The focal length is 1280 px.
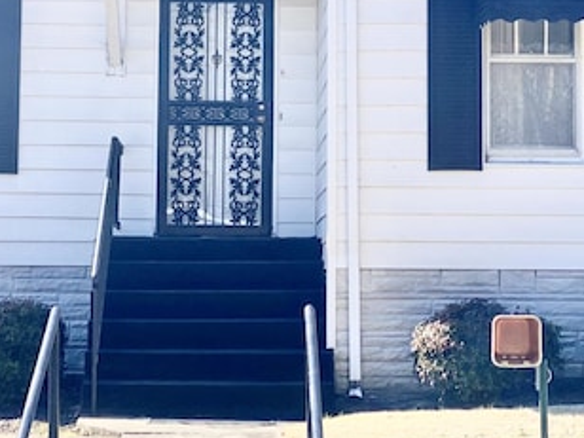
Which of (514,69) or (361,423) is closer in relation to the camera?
(361,423)

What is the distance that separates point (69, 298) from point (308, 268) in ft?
7.13

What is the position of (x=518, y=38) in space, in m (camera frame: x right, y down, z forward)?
(1.84, -1.46, 10.33)

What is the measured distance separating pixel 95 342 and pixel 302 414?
61.2 inches

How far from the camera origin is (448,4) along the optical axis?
1006cm

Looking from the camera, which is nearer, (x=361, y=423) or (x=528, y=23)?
(x=361, y=423)

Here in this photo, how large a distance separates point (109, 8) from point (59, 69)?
77 cm

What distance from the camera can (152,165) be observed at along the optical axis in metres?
11.5

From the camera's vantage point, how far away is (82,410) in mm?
9206

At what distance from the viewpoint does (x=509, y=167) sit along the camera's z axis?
10.1 m

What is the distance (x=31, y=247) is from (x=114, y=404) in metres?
2.49

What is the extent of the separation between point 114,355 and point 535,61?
160 inches

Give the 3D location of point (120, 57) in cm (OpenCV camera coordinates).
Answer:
(-152, -143, 1131)

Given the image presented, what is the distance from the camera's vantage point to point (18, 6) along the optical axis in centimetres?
1132

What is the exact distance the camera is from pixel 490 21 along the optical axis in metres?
9.96

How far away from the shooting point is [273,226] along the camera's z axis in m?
11.6

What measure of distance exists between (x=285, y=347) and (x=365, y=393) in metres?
0.72

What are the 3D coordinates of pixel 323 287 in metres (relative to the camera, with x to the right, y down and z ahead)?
(0.26, 0.56, 10.53)

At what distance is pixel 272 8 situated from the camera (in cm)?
1168

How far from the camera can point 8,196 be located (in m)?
11.3

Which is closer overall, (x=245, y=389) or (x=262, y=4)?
(x=245, y=389)
